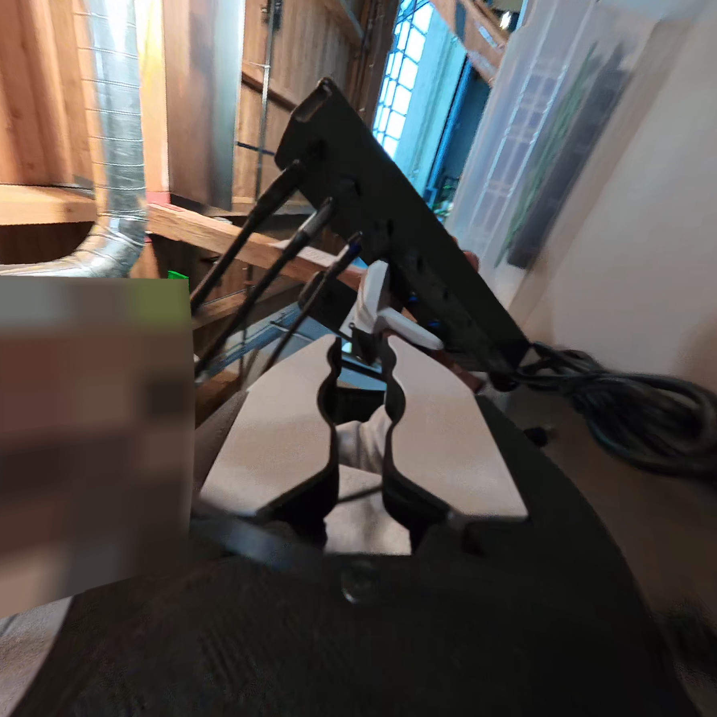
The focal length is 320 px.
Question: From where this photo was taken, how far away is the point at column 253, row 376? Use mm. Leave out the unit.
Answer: 4996

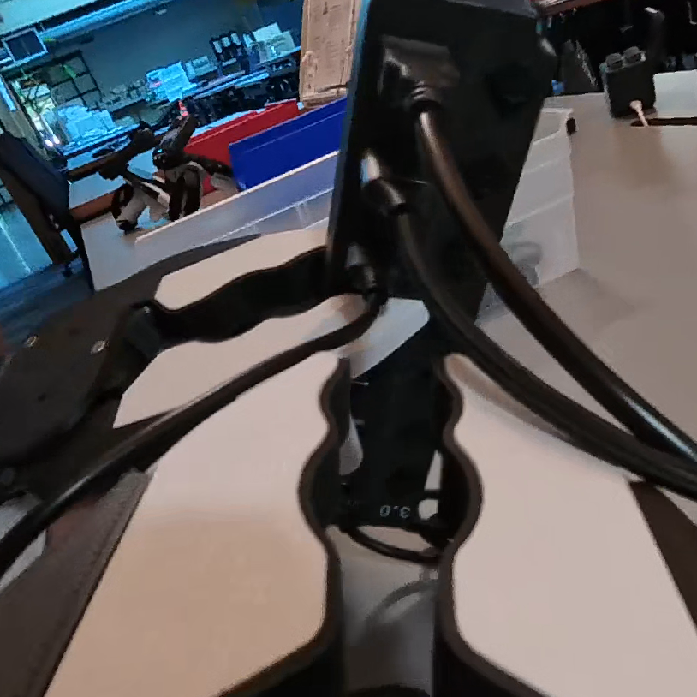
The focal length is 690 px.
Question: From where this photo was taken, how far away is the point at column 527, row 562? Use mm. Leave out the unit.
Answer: 80

